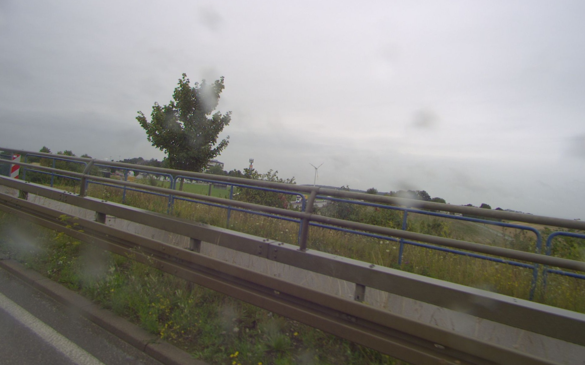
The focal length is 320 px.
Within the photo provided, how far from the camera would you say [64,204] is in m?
5.19

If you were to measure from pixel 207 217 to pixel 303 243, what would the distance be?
2770 mm

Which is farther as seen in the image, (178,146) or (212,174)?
(178,146)

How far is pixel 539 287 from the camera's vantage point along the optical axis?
469 centimetres

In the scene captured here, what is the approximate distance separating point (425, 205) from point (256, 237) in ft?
17.0

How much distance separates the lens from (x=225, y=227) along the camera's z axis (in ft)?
25.4

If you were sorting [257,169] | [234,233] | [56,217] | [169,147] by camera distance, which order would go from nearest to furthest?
[56,217] → [234,233] → [257,169] → [169,147]

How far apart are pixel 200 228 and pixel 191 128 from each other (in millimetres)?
8726

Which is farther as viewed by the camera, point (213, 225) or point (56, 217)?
point (213, 225)

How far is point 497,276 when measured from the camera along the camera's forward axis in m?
5.12

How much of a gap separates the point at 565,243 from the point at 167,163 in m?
14.6

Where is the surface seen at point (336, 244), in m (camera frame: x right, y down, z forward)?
(0.95, 1.28, 6.81)

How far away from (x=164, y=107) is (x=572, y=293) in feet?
49.5

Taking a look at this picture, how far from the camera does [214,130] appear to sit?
1562cm

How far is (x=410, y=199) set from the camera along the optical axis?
2.70 metres

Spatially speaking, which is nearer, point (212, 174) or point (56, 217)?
point (212, 174)

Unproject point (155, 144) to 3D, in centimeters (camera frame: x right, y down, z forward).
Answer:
(-645, -171, 1491)

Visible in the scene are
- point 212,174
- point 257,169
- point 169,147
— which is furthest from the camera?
point 169,147

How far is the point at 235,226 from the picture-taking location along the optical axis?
775 centimetres

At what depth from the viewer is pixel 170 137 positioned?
16087mm

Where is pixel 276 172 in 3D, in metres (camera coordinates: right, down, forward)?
(-0.63, -0.37, 12.43)

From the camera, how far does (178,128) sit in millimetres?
15088

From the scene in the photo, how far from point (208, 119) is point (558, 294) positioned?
15267mm
